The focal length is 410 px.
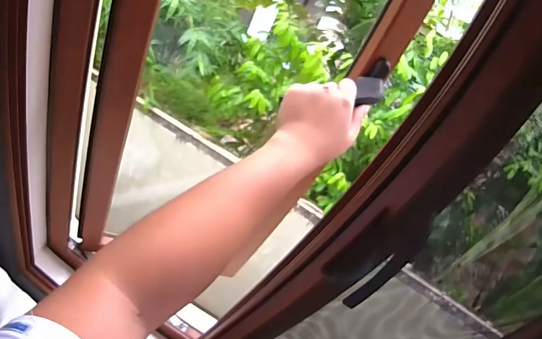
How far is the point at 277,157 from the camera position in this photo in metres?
0.38

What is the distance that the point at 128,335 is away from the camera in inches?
9.97

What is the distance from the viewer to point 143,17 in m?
0.40

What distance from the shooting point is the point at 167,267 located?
11.02 inches

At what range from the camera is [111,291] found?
255mm

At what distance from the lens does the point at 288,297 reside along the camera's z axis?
37.1 centimetres

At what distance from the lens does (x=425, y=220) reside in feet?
1.17
